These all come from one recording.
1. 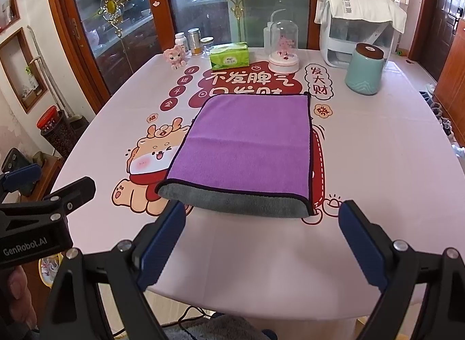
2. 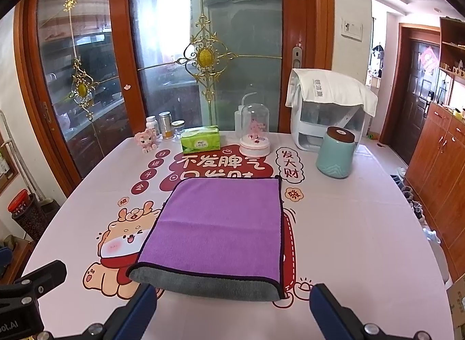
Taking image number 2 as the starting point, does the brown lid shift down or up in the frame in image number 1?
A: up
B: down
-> A: up
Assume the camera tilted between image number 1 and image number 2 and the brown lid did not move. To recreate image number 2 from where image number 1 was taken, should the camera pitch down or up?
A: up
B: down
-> A: up
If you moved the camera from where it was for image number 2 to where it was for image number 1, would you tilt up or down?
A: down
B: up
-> A: down
